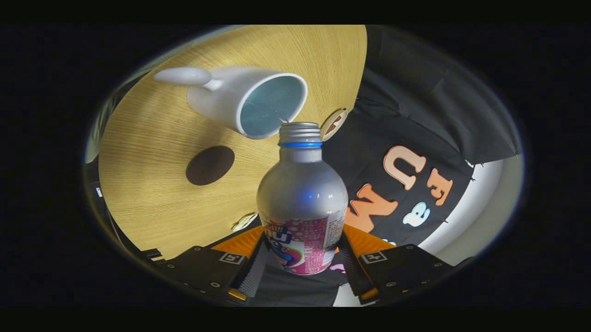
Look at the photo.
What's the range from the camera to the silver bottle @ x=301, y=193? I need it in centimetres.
It's 8.8 cm away.

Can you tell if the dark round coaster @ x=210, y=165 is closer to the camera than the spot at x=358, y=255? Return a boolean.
False

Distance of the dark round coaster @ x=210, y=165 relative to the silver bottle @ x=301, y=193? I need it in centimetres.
Estimated: 20.5 cm.

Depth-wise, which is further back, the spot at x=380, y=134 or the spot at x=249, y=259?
Looks like the spot at x=380, y=134.

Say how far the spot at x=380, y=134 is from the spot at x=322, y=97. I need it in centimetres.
Close to 59.4 cm.

